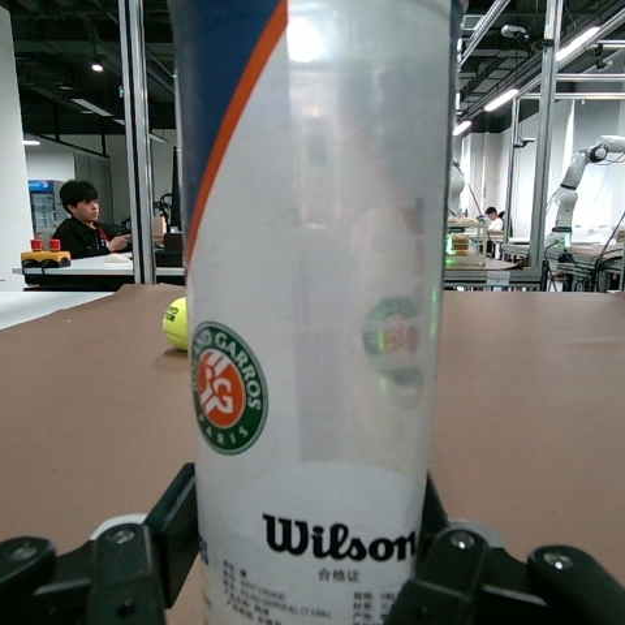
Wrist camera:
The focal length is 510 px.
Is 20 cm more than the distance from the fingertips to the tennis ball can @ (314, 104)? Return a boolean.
True
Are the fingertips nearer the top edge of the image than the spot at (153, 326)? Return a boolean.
False
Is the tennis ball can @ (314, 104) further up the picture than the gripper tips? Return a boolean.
True
